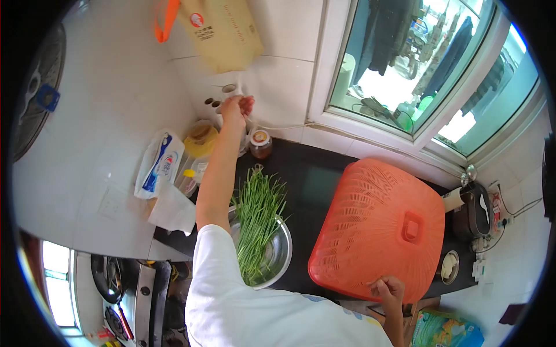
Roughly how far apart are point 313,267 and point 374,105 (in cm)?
72.4

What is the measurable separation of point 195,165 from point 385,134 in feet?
2.35

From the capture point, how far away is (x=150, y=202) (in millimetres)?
485

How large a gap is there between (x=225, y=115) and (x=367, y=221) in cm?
47.7

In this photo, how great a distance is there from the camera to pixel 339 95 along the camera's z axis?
0.58 metres

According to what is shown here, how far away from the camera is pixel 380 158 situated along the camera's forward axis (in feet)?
2.19

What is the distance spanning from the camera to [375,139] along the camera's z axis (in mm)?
604

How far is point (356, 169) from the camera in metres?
0.61

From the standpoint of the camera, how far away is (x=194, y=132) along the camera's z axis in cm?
66.0

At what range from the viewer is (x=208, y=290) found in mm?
178

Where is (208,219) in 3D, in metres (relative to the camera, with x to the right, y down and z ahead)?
(-0.147, 0.083, 0.314)

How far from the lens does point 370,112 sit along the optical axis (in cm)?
64.7

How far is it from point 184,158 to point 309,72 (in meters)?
0.52

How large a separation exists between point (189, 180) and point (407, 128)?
97.4 cm

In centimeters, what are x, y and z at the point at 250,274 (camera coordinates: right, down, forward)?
(-11.4, 33.3, 53.2)

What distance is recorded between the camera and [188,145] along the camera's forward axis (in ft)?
2.12

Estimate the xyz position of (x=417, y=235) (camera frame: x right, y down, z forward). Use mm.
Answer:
(425, 189, 428)
